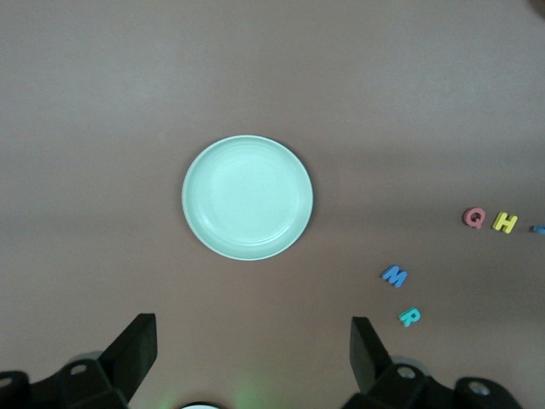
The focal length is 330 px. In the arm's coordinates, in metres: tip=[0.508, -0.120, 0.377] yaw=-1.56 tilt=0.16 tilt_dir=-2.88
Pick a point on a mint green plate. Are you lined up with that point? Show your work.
Mint green plate: pixel (247, 191)
Where the gripper would land: (259, 191)
Offset right in the picture ≈ -0.019 m
Offset up in the picture ≈ 0.000 m
Picture right, in the arm's axes = (cos(yaw), sin(yaw)) = (cos(-1.56), sin(-1.56)) = (0.011, -1.000)
Picture up, in the arm's axes = (-sin(yaw), cos(yaw)) = (1.000, 0.011)
Move = offset right × picture right + offset up × picture up = -0.019 × (0.011, -1.000) + 0.000 × (1.000, 0.011) = (0.000, 0.019) m
Goal = tip + move = (0.508, -0.120) + (0.000, 0.019) = (0.508, -0.101) m
Length of the move = √(0.000² + 0.019²) = 0.019 m
Lined up (within 0.02 m)? 0.019 < 0.02, so yes
